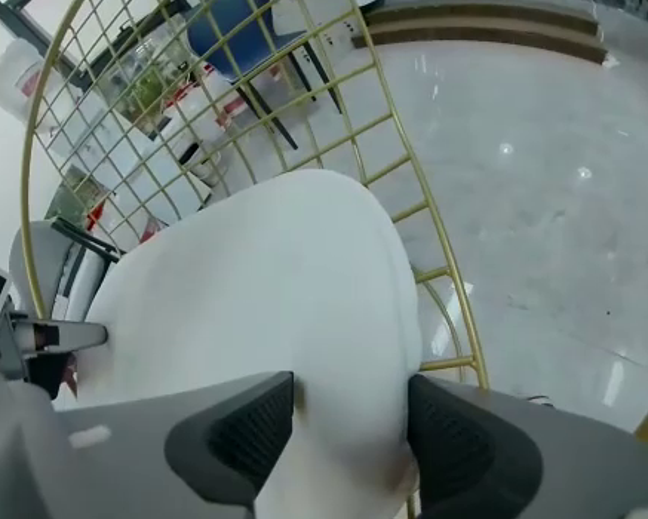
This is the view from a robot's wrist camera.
> How far would I have to move to get from the spot at pixel (558, 309) to the spot at pixel (467, 74) in a straight line?
A: 2078 mm B: 339 mm C: 1135 mm D: 620 mm
C
> Guess how far the spot at pixel (467, 74) is from the lens.
A: 1341 mm B: 793 mm
B
> Who's closer to the camera, the spot at pixel (510, 205) or the spot at pixel (510, 94)?
A: the spot at pixel (510, 94) B: the spot at pixel (510, 205)
B
> 200 mm: is the spot at pixel (558, 309) farther than that from the camera?
A: No B: Yes
B
> How far into the scene is the spot at pixel (454, 137), counting from the camera?
A: 1037 mm B: 672 mm C: 436 mm
B
> Tell me how far into the scene the spot at pixel (561, 291) sits, measured from the camera.
A: 359 mm B: 77 mm C: 166 mm
A
> I'd like the distance from the camera to the spot at pixel (421, 95).
A: 1188 mm B: 847 mm
B
> Distance of the spot at pixel (510, 94) relative to the spot at pixel (561, 291)?
A: 1557 mm B: 869 mm
B
